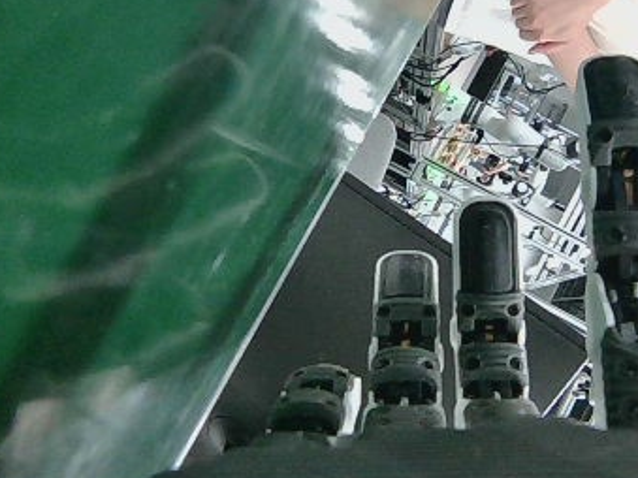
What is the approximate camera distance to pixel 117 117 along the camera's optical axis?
0.092m

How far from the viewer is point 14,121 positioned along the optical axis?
0.247ft

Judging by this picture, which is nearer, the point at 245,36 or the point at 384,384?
the point at 245,36

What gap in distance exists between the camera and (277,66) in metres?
0.134

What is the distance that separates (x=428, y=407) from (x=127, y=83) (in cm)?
13.3

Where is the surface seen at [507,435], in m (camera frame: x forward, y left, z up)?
(0.104, -0.023, -0.024)

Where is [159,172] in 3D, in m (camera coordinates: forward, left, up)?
(0.112, 0.020, 0.008)

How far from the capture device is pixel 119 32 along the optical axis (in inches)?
3.25

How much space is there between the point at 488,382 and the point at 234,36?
144 millimetres

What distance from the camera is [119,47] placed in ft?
0.276

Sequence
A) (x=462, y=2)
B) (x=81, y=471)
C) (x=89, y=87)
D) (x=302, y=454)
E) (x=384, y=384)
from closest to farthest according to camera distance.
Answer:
(x=89, y=87) < (x=302, y=454) < (x=81, y=471) < (x=384, y=384) < (x=462, y=2)

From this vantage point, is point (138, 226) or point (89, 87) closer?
point (89, 87)

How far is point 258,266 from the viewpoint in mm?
236

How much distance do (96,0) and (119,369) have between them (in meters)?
0.080

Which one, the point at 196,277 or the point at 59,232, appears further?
the point at 196,277

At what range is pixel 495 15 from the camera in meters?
1.305

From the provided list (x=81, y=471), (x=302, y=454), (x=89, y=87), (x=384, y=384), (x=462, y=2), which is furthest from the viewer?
(x=462, y=2)

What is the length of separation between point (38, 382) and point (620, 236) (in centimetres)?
12.0

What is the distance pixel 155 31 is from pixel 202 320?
0.402ft

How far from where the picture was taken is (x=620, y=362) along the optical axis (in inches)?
6.92

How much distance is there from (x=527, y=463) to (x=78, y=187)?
0.056m

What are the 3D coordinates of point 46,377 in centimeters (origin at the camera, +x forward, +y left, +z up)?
(11.5, 3.4, -1.7)

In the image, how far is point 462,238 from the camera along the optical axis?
0.813 feet
